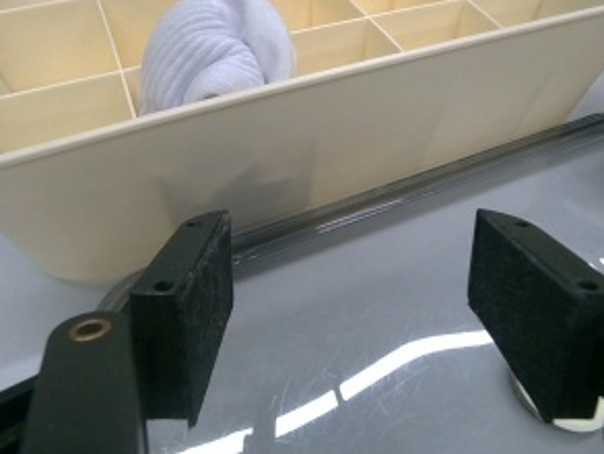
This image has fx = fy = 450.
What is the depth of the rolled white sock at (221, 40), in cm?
17.2
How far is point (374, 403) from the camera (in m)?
0.154
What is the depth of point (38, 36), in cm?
21.2
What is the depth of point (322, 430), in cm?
14.9
